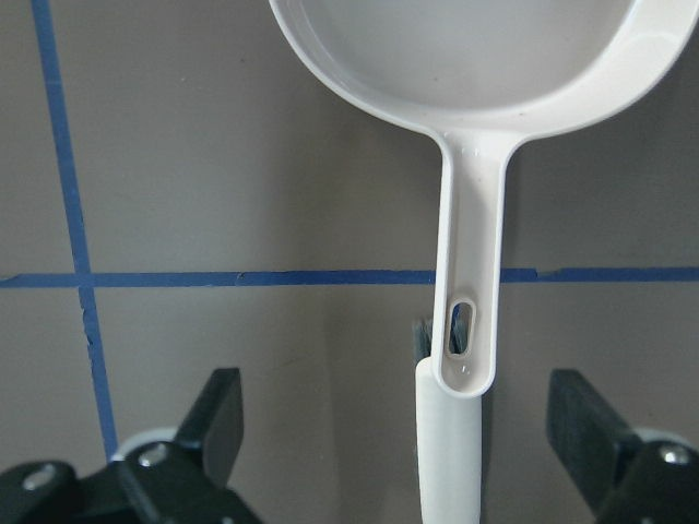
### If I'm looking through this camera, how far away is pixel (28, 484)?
Somewhere near 8.9 cm.

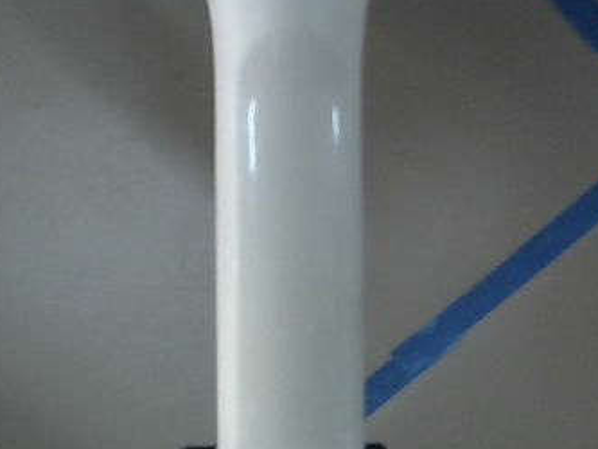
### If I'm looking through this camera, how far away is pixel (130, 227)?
Somewhere near 22.9 cm.

